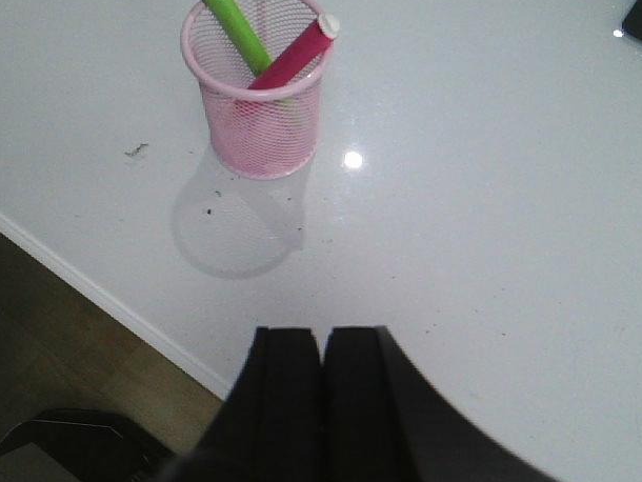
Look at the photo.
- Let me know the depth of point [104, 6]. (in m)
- The camera is 0.437 m from point [104, 6].
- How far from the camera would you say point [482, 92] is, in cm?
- Around 42.1 cm.
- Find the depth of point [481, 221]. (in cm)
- Maybe 37.5 cm.
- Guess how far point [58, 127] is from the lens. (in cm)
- It's about 38.7 cm away.
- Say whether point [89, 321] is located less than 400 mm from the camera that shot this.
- no
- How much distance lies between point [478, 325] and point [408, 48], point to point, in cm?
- Just about 23.7 cm.
